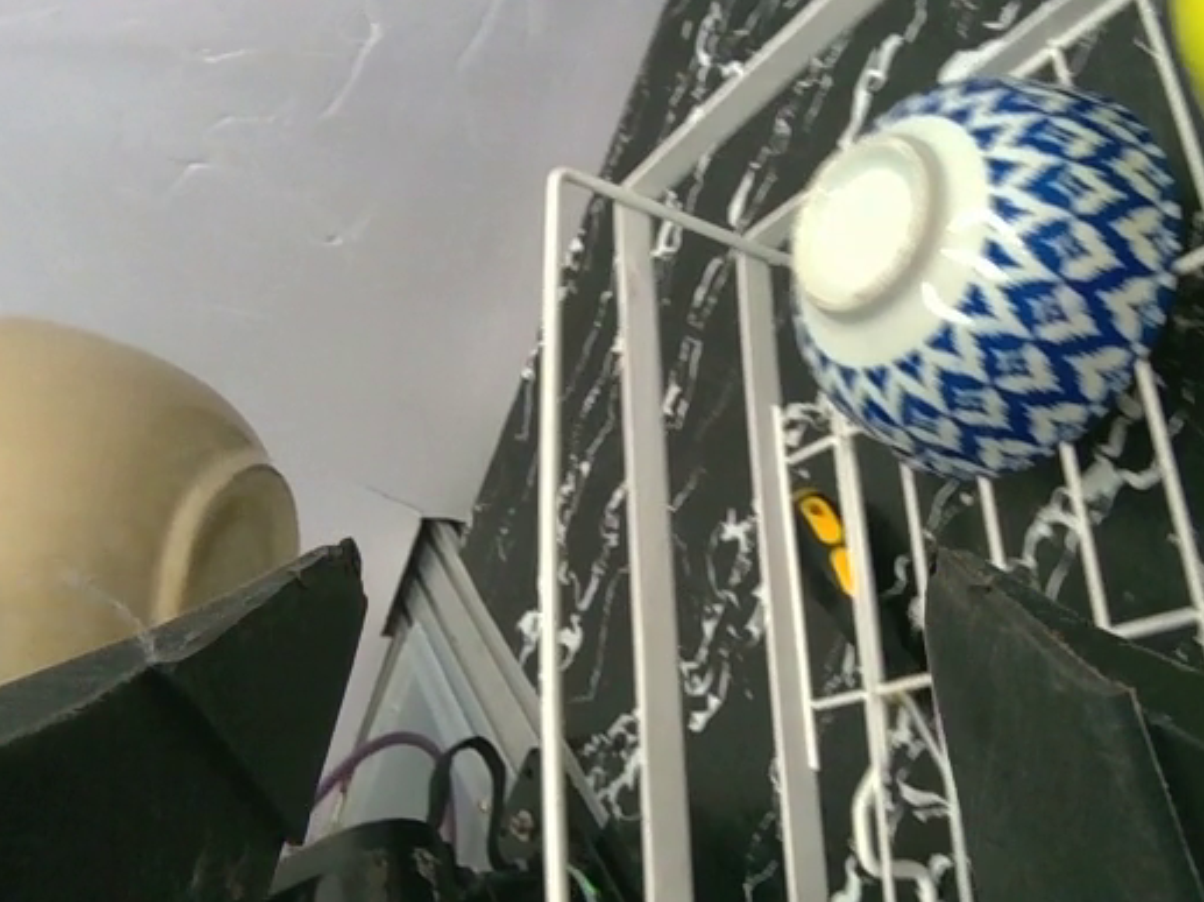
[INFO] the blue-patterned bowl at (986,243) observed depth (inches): 9.6
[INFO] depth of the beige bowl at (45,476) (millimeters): 208
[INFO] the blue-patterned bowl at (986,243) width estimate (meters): 0.094
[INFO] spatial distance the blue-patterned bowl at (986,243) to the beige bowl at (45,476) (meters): 0.216
